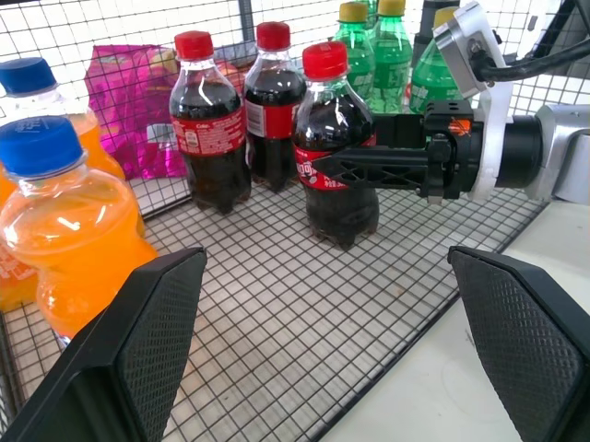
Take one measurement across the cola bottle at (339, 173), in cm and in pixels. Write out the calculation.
True size ≈ 15.5 cm
Endpoints: (318, 44), (352, 244)
Size in pixels = sqrt((352 - 318)^2 + (244 - 44)^2) = 203 px
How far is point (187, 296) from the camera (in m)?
0.088
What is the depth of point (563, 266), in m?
0.283
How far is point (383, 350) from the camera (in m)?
0.234
